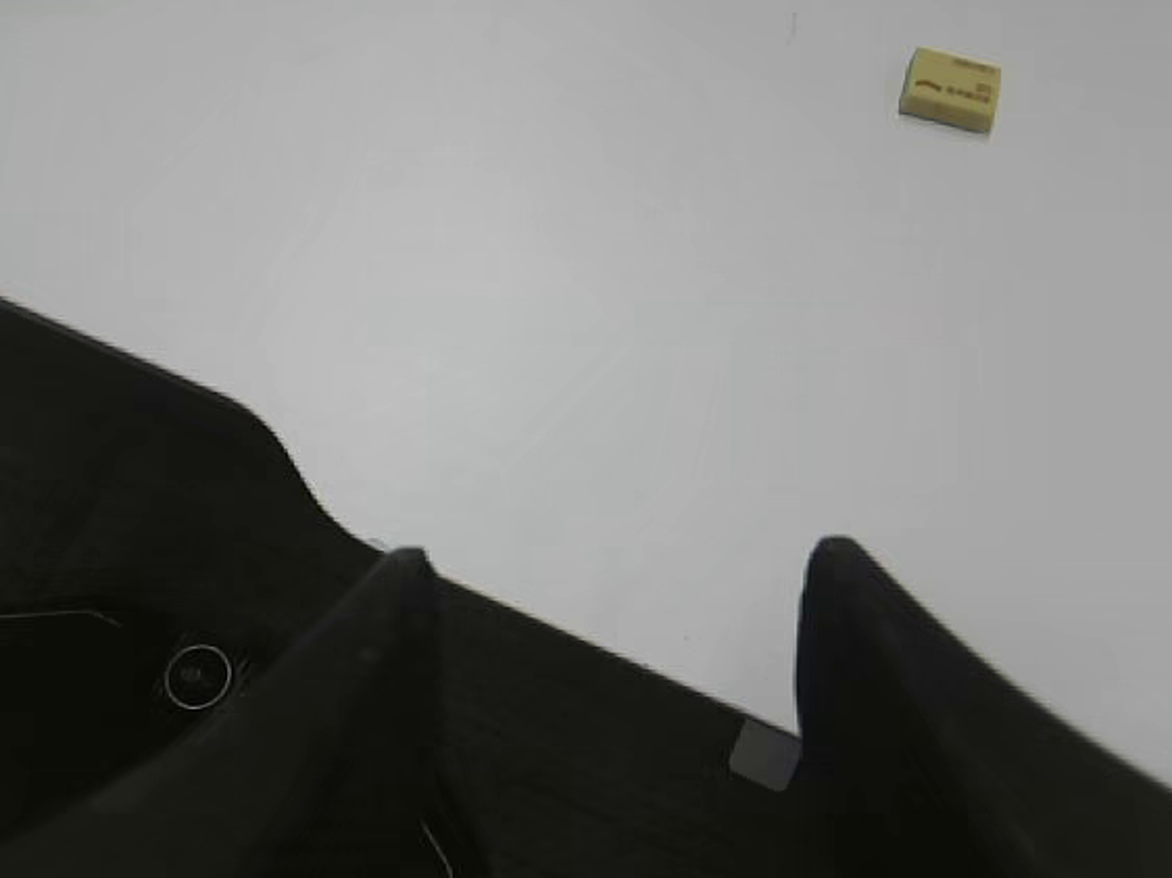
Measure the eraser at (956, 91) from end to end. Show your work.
True size ≈ 3.2 cm
Opposite edges: (908, 79), (997, 102)
Apparent size = √((997 − 908)² + (102 − 79)²) = 92 px
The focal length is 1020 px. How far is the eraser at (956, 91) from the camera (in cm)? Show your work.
Distance = focal length × true size ÷ apparent size = 1020 × 3.2 ÷ 92 = 35.5 cm
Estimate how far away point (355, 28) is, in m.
0.365
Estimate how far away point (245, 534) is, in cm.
99.6
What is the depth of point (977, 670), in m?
0.089
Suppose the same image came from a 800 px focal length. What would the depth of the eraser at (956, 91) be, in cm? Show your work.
Distance = focal length × true size ÷ apparent size = 800 × 3.2 ÷ 92 = 27.8 cm
